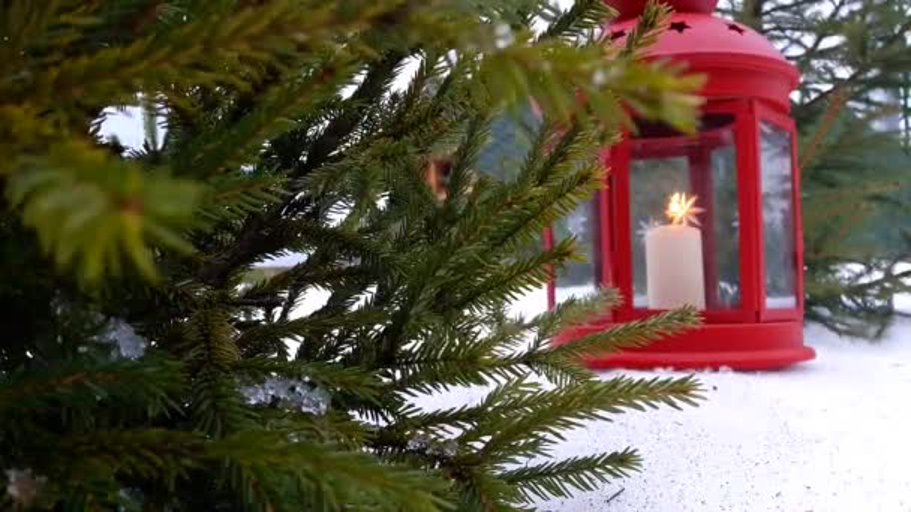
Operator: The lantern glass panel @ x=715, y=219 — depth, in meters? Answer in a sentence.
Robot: Along the camera's viewing axis, the lantern glass panel @ x=715, y=219 is 0.880 m out.
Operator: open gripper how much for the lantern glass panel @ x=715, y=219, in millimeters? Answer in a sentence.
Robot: Side to side, the width of the lantern glass panel @ x=715, y=219 is about 81 mm.
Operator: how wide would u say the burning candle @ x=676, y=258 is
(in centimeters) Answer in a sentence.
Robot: The width of the burning candle @ x=676, y=258 is 4.1 cm.
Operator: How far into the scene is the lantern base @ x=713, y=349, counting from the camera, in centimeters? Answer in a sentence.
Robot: The lantern base @ x=713, y=349 is at a depth of 81.3 cm.
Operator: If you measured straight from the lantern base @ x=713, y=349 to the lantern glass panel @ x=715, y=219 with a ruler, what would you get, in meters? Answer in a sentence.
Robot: The lantern base @ x=713, y=349 and the lantern glass panel @ x=715, y=219 sit about 0.116 m from each other.
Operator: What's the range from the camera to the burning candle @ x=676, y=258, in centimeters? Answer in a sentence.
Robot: The distance between the lens and the burning candle @ x=676, y=258 is 85.3 cm.
